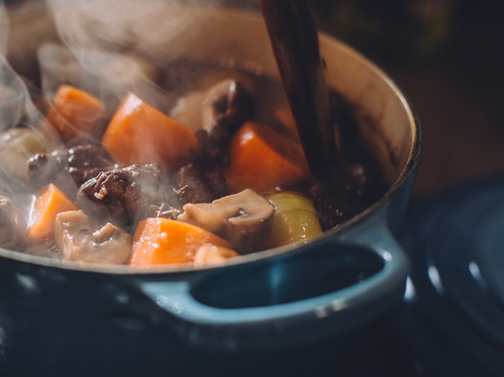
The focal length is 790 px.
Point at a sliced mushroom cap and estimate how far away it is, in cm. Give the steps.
Position in the image: (233, 218)
Edges: (180, 213), (268, 223)
Apparent span = √((268 − 180)² + (223 − 213)²) = 89 px
Physical span ≈ 3.7 cm
Distance = focal length × physical span ÷ apparent span = 790 × 3.7 ÷ 89 = 32.8 cm
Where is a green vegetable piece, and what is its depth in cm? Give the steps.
Position in the image: (292, 219)
Edges: (289, 243), (294, 193)
Apparent span = √((294 − 289)² + (243 − 193)²) = 50 px
Physical span ≈ 2.2 cm
Distance = focal length × physical span ÷ apparent span = 790 × 2.2 ÷ 50 = 34.8 cm
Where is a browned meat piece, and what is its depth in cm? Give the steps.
Position in the image: (69, 166)
Edges: (26, 174), (111, 158)
Apparent span = √((111 − 26)² + (174 − 158)²) = 86 px
Physical span ≈ 4.2 cm
Distance = focal length × physical span ÷ apparent span = 790 × 4.2 ÷ 86 = 38.6 cm
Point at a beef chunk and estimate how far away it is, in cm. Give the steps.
Position in the image: (121, 193)
Edges: (79, 206), (160, 182)
Apparent span = √((160 − 79)² + (206 − 182)²) = 84 px
Physical span ≈ 3.9 cm
Distance = focal length × physical span ÷ apparent span = 790 × 3.9 ÷ 84 = 36.7 cm
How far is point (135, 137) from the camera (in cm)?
40.6
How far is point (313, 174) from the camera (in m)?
0.377
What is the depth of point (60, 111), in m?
0.432
